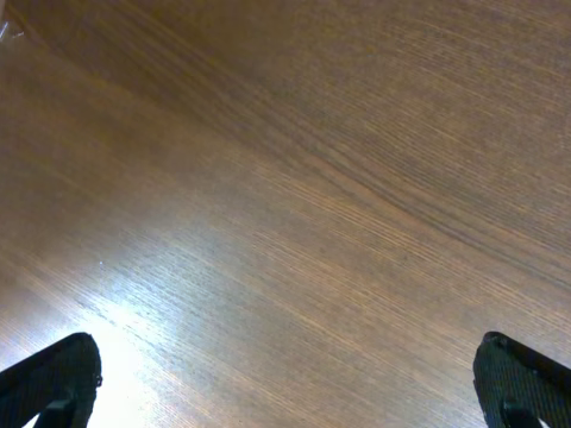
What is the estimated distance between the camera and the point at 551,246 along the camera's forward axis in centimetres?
24.6

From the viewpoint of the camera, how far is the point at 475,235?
0.258 m

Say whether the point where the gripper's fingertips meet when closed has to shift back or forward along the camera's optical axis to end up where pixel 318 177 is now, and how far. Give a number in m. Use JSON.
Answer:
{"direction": "forward", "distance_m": 0.189}

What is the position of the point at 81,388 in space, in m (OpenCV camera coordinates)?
(-0.047, 0.040, 0.088)

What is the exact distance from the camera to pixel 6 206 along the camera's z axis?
1.233ft

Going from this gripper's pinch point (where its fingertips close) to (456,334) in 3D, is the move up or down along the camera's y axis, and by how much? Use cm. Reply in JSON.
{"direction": "down", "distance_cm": 5.1}

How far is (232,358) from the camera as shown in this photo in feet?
1.064

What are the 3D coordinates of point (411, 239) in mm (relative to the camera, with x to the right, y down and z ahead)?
(88, 18, 271)

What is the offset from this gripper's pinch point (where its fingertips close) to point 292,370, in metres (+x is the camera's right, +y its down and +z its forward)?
(0.005, 0.092, 0.215)

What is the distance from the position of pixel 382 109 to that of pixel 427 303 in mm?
140

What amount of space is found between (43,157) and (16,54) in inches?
3.75

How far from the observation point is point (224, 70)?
29.5 centimetres

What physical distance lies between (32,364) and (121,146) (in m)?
0.284

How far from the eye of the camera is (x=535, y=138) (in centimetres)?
24.1

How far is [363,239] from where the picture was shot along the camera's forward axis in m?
0.280

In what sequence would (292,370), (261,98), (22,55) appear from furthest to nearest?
1. (22,55)
2. (292,370)
3. (261,98)

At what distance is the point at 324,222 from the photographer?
28.7 centimetres

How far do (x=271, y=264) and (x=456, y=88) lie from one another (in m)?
0.181

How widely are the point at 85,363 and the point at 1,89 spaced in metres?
0.377

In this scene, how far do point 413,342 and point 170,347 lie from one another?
0.205 m

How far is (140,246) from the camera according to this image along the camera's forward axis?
337 mm

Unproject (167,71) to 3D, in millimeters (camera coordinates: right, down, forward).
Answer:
(-94, -113, 309)

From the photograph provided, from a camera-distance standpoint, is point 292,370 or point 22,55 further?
point 22,55

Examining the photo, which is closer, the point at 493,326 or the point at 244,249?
the point at 493,326

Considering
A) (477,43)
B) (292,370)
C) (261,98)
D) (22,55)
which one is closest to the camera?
(477,43)

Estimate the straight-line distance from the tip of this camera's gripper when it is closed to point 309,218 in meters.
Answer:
0.198
